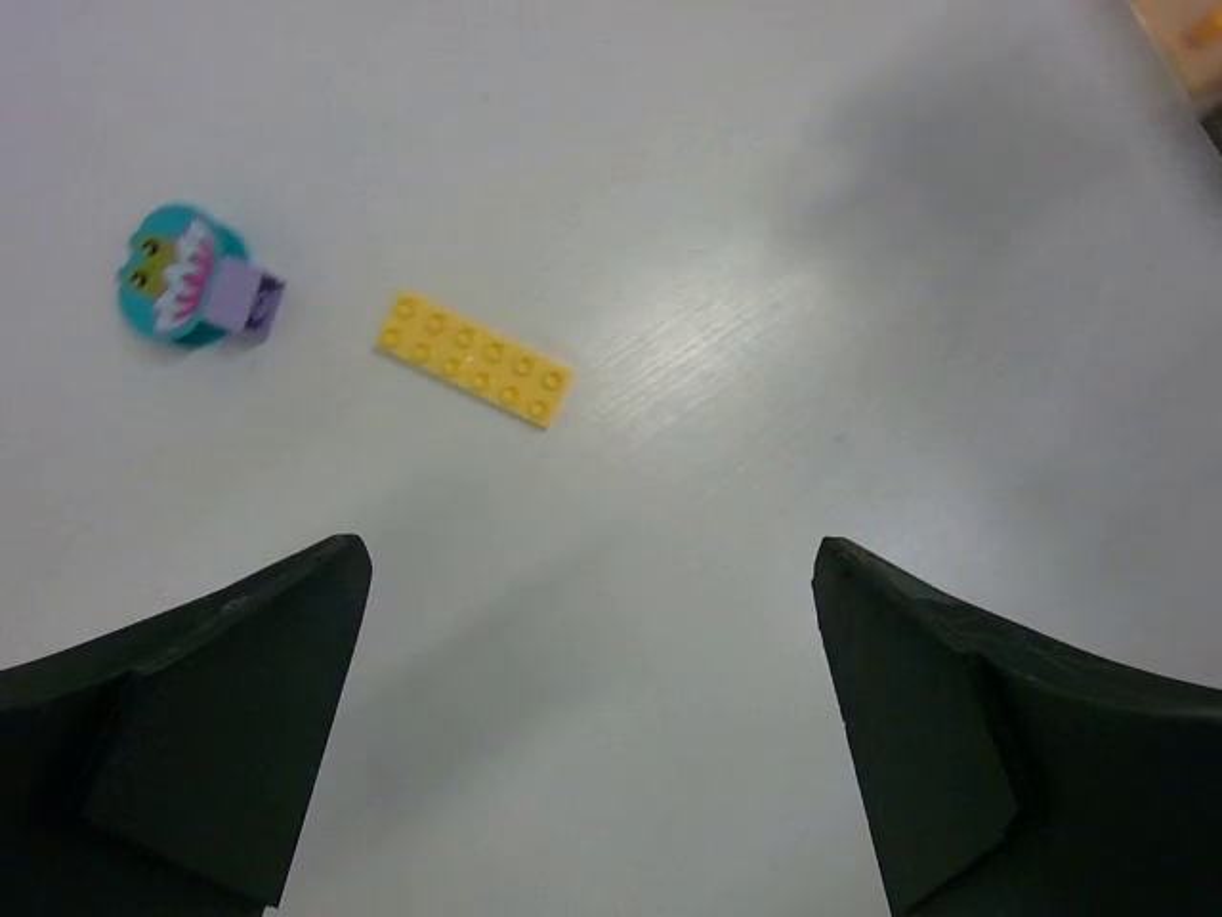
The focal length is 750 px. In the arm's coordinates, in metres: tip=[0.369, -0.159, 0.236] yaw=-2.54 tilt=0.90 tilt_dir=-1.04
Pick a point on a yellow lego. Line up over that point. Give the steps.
Yellow lego: pixel (426, 335)
Spot straight below the gripper: (566, 503)
Gap right in the picture ≈ -0.068 m
Gap up in the picture ≈ 0.084 m
Picture right, in the arm's axes = (cos(yaw), sin(yaw)) = (cos(-2.54), sin(-2.54)) = (-0.824, -0.566)
Picture up, in the arm's axes = (-sin(yaw), cos(yaw)) = (0.566, -0.824)
Move = gap right · picture right + gap up · picture up = -0.068 · (-0.824, -0.566) + 0.084 · (0.566, -0.824) = (0.104, -0.031) m
Target = tip + move = (0.369, -0.159) + (0.104, -0.031) = (0.473, -0.190) m
Length of the move = √(0.104² + (-0.031)²) = 0.109 m
Already lined up (within 0.02 m)? 0.109 ≥ 0.02, so no
